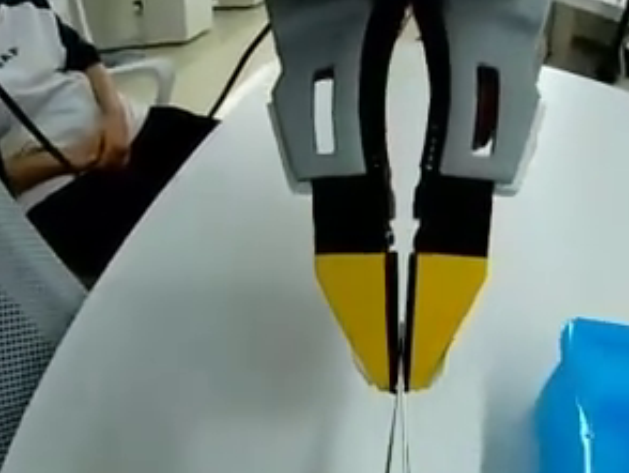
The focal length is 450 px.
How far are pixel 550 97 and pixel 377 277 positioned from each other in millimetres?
477

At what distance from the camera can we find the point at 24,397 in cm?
22.4

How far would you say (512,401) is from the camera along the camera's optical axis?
0.193 meters

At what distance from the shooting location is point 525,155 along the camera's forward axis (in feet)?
0.385

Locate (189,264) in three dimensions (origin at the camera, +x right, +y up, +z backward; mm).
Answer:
(-78, -15, -273)

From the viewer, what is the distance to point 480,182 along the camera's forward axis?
12.0 centimetres

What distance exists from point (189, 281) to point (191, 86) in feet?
7.671

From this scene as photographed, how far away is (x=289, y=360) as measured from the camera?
0.219m

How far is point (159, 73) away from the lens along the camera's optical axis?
0.974 metres

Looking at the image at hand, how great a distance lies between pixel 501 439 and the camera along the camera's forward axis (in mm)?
179

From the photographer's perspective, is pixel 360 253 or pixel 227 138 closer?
pixel 360 253

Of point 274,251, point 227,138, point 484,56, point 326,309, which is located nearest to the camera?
point 484,56

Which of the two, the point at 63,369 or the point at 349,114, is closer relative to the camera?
the point at 349,114

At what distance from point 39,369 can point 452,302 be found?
0.813 ft

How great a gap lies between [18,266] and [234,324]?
0.140m

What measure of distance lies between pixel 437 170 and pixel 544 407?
0.132 m

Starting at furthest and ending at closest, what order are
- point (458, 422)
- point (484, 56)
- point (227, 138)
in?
point (227, 138) > point (458, 422) > point (484, 56)

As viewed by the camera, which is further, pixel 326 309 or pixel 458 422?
pixel 326 309

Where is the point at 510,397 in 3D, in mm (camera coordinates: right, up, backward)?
(95, -78, -196)

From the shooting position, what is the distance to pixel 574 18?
2.093 m

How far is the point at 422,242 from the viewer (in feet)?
0.410

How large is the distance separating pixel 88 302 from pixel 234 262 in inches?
3.79

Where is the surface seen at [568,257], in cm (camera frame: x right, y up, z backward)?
(16.9, -1.0, -26.9)
